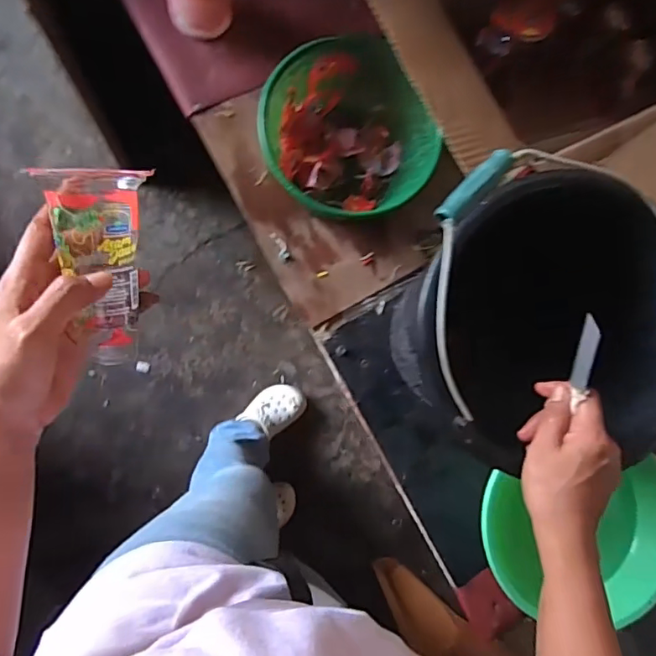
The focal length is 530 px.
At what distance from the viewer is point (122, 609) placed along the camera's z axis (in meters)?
0.421

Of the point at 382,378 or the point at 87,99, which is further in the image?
the point at 87,99

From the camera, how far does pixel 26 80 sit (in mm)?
1312

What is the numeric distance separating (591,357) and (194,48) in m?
0.580

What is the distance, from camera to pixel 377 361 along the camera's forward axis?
663 mm

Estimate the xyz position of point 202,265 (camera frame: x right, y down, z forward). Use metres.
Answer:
(-0.312, -0.155, 1.311)

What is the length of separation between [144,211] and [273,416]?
0.587 metres

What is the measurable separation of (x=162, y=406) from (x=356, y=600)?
66.0 centimetres

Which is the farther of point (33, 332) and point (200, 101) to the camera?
point (200, 101)

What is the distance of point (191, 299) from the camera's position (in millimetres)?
1295

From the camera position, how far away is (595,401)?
0.418 metres

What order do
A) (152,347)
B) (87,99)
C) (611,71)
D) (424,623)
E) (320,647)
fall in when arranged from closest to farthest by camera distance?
(320,647), (611,71), (87,99), (424,623), (152,347)

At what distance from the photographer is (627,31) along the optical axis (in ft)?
2.010

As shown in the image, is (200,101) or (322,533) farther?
(322,533)

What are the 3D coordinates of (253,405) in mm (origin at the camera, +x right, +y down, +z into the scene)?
(-178, 187, 1257)

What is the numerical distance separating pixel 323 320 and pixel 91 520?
937 mm

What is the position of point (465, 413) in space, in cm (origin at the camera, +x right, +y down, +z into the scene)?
(11.3, 7.1, 43.5)

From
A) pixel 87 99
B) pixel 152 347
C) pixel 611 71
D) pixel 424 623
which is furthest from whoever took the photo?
pixel 152 347

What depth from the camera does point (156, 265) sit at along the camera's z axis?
1269 millimetres

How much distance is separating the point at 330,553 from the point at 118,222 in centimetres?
114.9

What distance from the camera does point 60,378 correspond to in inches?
13.12

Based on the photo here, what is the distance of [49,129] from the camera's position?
124.4 centimetres

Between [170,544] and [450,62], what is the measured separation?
55.6cm
